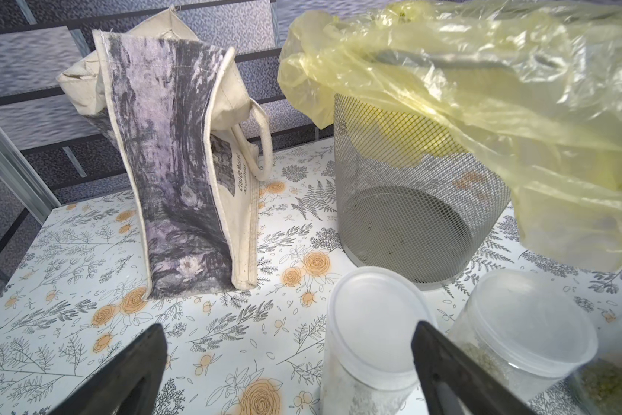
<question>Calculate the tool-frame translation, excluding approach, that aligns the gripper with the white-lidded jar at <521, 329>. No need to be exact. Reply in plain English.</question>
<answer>Shift 160 millimetres to the right and 67 millimetres down.</answer>
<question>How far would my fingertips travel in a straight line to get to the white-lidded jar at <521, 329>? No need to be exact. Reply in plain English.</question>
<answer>approx 180 millimetres</answer>
